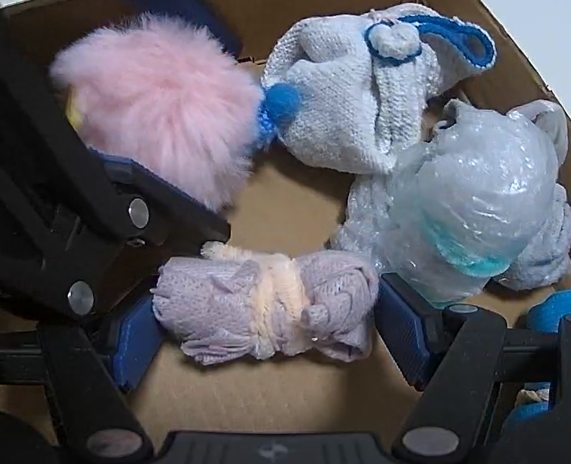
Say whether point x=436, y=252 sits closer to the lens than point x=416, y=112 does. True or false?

True.

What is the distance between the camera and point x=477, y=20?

About 190 mm.

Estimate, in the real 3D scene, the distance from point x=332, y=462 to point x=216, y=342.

About 72 mm.

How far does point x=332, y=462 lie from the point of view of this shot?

About 57 mm.

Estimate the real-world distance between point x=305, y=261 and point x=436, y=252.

About 35 mm.

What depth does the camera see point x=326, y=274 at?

About 126 mm.

